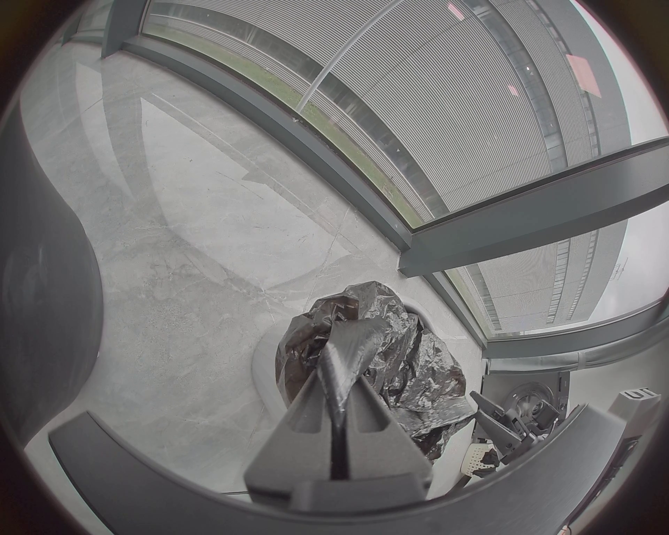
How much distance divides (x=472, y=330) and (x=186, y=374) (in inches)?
53.70

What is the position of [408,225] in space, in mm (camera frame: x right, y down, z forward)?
(266, -154, 612)

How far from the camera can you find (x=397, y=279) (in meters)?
0.59

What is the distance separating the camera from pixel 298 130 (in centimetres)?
38.8

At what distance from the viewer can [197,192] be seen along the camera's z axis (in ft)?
0.90

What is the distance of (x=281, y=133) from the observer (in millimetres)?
377

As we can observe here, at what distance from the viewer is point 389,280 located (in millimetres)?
565

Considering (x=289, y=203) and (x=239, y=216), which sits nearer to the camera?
(x=239, y=216)

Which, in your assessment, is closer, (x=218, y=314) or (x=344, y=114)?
(x=218, y=314)

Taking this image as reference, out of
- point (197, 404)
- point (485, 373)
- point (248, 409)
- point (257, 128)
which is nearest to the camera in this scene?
point (197, 404)

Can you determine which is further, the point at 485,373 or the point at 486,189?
the point at 485,373

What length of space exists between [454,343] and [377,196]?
837mm

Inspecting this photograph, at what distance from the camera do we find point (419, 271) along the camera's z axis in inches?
22.20

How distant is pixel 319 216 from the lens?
441mm

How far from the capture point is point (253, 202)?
343mm

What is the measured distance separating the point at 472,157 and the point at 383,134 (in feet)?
0.89

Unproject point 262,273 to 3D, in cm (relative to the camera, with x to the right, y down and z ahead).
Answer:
(-13.8, 1.0, 33.5)

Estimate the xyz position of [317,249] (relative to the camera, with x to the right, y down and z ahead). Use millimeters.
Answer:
(-39, -46, 423)

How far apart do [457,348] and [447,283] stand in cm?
42.0

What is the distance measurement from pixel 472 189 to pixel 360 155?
0.35 m

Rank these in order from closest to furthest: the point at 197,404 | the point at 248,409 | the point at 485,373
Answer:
1. the point at 197,404
2. the point at 248,409
3. the point at 485,373

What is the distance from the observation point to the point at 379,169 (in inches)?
18.68

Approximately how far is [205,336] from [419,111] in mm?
625
